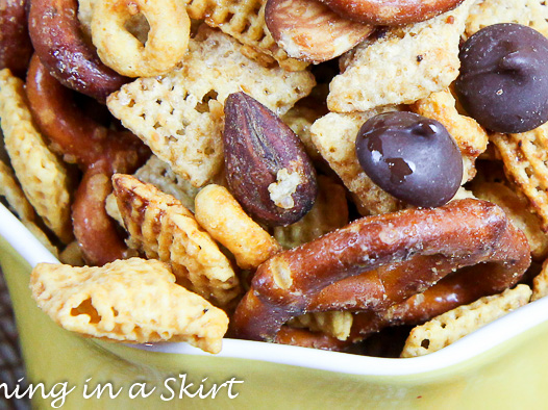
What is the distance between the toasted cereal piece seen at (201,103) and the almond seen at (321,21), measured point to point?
1.0 in.

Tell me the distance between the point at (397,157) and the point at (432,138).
0.2 in.

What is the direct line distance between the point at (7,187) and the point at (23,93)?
0.6 in.

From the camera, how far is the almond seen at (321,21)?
8.3 in.

